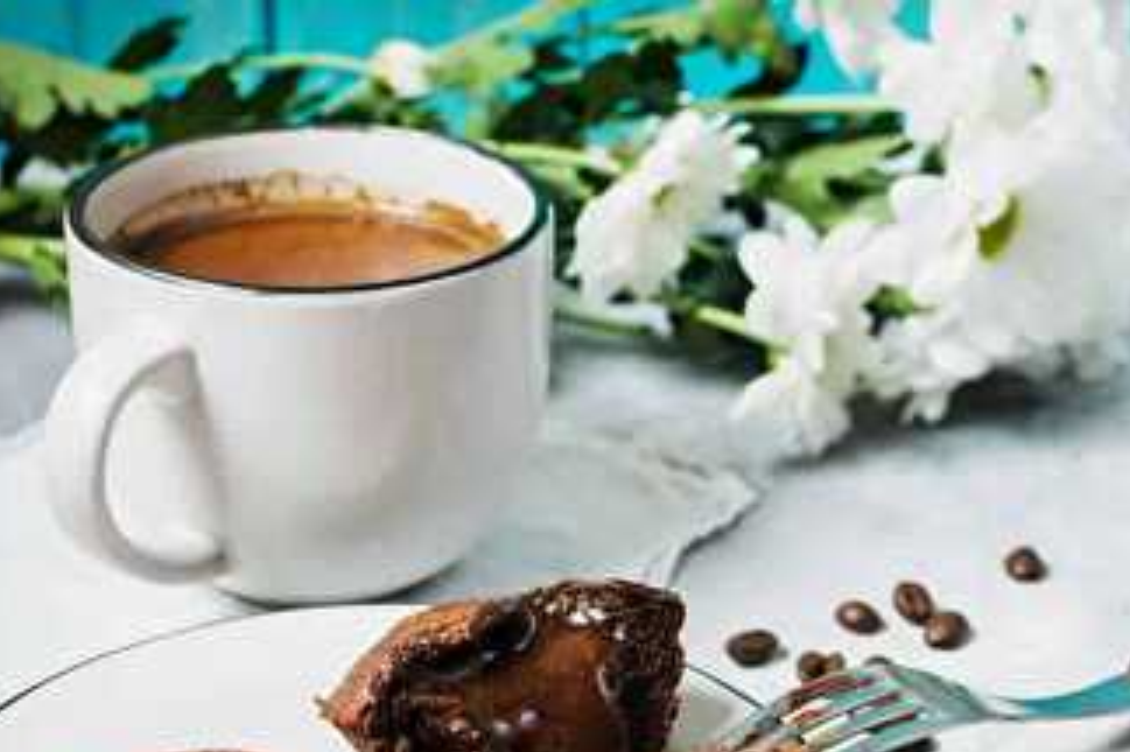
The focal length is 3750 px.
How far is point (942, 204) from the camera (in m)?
0.768
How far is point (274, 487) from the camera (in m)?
0.686
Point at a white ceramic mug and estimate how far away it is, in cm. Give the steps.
Position in the image: (299, 382)
Edges: (47, 477), (547, 288)
Span in the image = sqrt((547 - 47)^2 + (477 - 288)^2) = 535 px
Physical span ≈ 9.8 cm
Distance = focal length * physical span / span in the image = 3750 * 9.8 / 535 = 68.7 cm
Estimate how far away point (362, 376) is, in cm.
67.7
